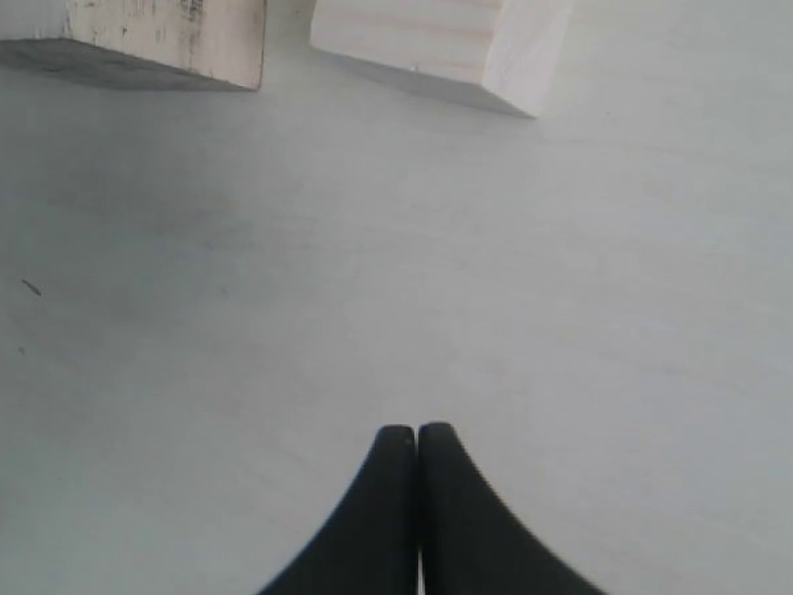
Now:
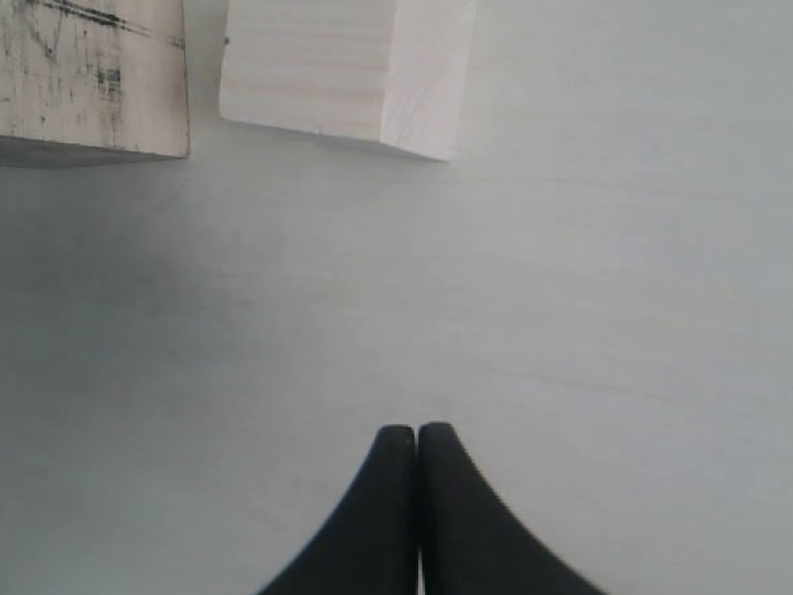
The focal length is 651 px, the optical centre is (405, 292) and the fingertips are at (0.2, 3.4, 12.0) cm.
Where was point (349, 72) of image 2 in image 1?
[457, 8]
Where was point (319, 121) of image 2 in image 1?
[417, 58]
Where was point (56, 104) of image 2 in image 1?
[138, 15]
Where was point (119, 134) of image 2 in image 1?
[196, 57]
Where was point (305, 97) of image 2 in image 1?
[405, 31]
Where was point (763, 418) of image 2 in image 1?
out of view
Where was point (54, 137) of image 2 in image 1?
[134, 50]
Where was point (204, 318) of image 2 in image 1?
[259, 258]
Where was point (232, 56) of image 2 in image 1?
out of view
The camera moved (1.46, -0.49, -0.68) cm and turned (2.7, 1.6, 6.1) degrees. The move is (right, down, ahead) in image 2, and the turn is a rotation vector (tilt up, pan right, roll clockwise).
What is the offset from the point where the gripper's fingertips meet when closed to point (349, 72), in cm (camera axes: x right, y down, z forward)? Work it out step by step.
Same point in image 1: (457, 8)
Lens distortion: small
Without the rotation = (457, 8) rotated by (-2.7, -1.6, -6.1) degrees = (410, 41)
Disparity in x = 410 - 349 = 61 px
Pixels from centre = 410 - 405 = 5 px
Depth = (focal length * move right - pixels from centre * move ahead) / disparity = (651 * 1.46 - 5 * (-0.68)) / 61 = (950.46 - (-3.4)) / 61 = 953.86 / 61 = 15.6 cm
Right of the camera = (x - centre x) * depth / focal length = (349 - 405) * 15.6 / 651 = -1.3 cm
Down from the camera = (y - centre y) * depth / focal length = (72 - 292) * 15.6 / 651 = -5.3 cm
Offset = (right, down, depth) - fingertips = (-1.3, -5.3, 15.6) - (0.2, 3.4, 12.0) = (-1.5, -8.7, 3.6) cm
Between the fingers? no
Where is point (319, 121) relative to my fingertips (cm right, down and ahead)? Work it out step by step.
Same point in image 1: (417, 58)
Lens distortion: small
Without the rotation = (417, 58) rotated by (-2.7, -1.6, -6.1) degrees = (376, 93)
Disparity in x = 376 - 319 = 57 px
Pixels from centre = 376 - 405 = -29 px
Depth = (focal length * move right - pixels from centre * move ahead) / disparity = (651 * 1.46 - (-29) * (-0.68)) / 57 = (950.46 - 19.72) / 57 = 930.74 / 57 = 16.3 cm
Right of the camera = (x - centre x) * depth / focal length = (319 - 405) * 16.3 / 651 = -2.2 cm
Down from the camera = (y - centre y) * depth / focal length = (121 - 292) * 16.3 / 651 = -4.3 cm
Offset = (right, down, depth) - fingertips = (-2.2, -4.3, 16.3) - (0.2, 3.4, 12.0) = (-2.4, -7.7, 4.3) cm
Between the fingers? no
